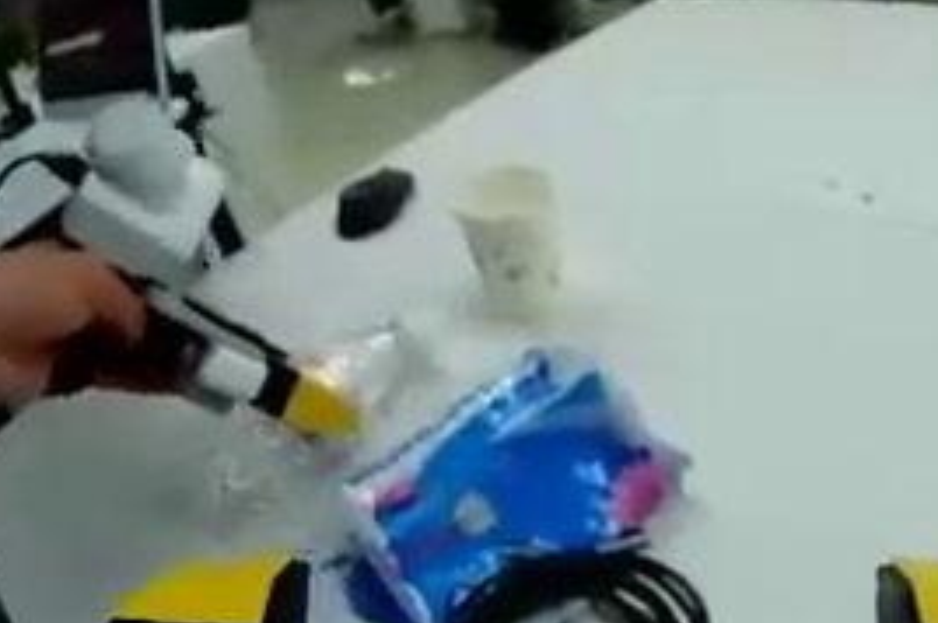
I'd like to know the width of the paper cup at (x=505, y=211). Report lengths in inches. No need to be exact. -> 2 inches
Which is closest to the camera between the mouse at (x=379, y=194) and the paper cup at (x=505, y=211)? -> the paper cup
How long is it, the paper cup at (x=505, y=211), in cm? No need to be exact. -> 11 centimeters
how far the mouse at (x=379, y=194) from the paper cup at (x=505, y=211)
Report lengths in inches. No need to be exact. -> 8 inches
